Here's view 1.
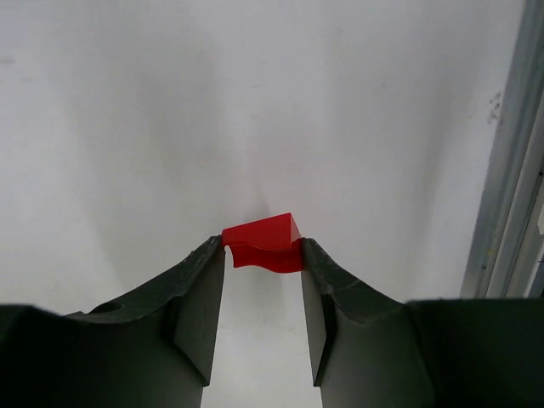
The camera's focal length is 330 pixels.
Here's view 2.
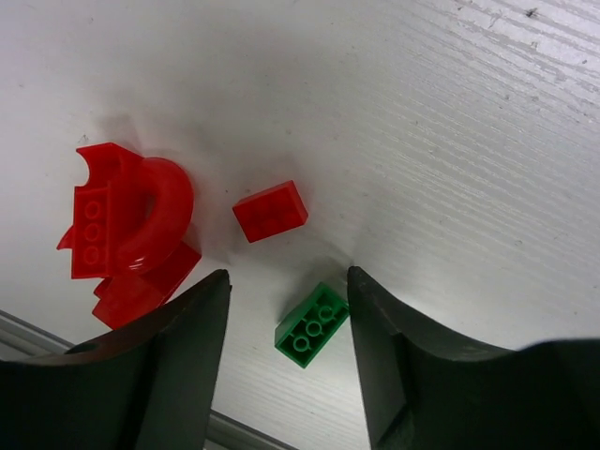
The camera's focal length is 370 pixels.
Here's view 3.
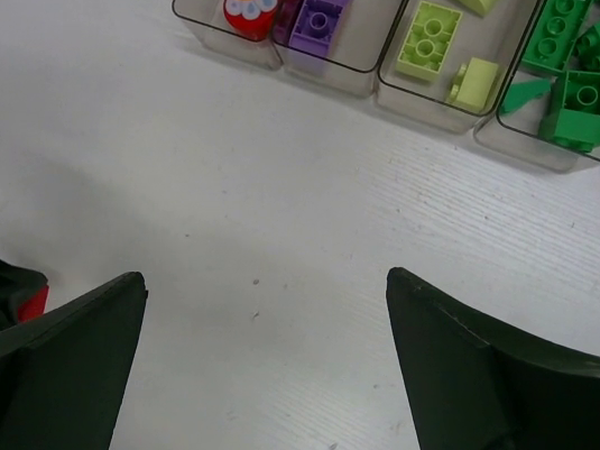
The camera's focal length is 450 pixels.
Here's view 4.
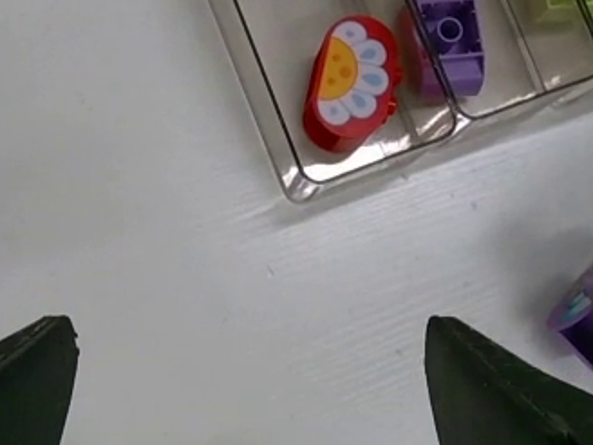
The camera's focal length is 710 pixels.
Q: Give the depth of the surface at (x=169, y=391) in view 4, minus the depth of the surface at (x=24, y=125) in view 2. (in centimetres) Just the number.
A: 20.0
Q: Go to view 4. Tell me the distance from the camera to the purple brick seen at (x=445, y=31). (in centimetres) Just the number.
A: 38.2
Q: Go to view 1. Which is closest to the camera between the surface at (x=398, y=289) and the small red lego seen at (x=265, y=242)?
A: small red lego seen at (x=265, y=242)
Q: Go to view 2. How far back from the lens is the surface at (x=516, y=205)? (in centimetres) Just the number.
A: 12.9
